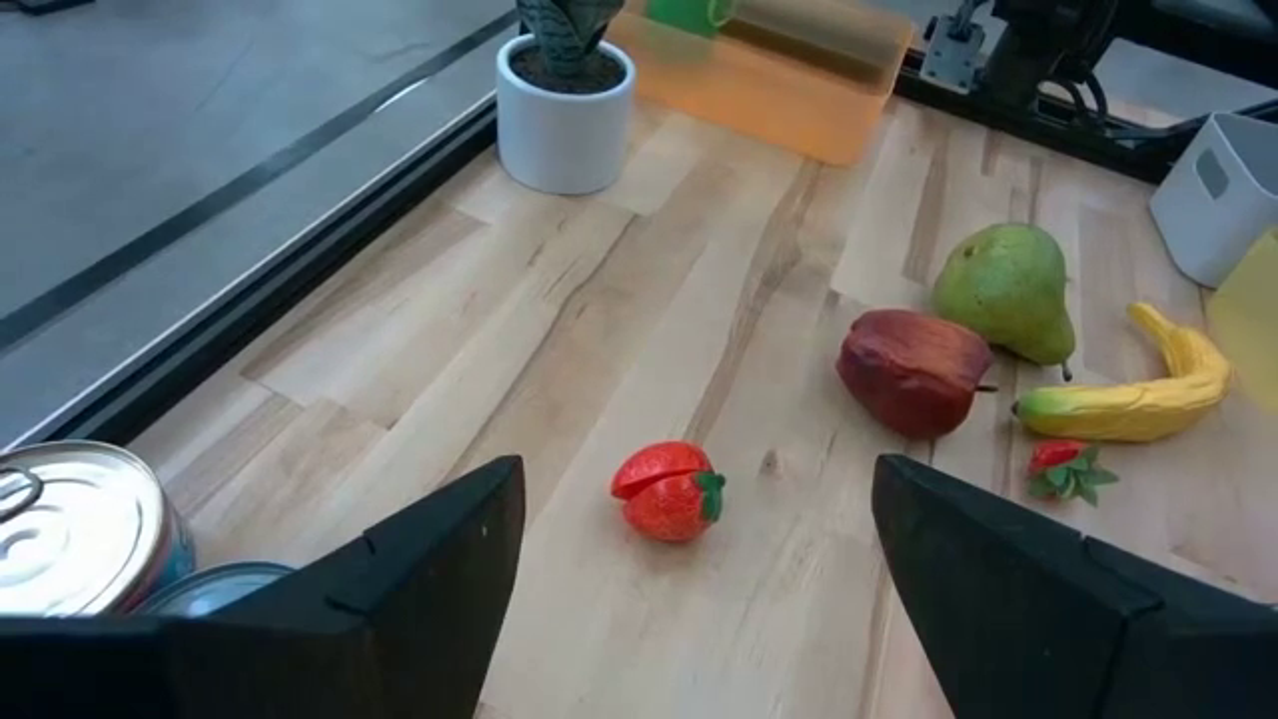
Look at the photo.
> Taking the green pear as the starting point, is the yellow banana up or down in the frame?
down
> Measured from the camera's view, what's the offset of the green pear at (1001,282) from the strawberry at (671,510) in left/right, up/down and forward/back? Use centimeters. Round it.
20 centimetres right, 11 centimetres up and 10 centimetres forward
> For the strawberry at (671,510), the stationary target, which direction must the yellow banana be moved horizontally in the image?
left
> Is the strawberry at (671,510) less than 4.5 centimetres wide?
yes
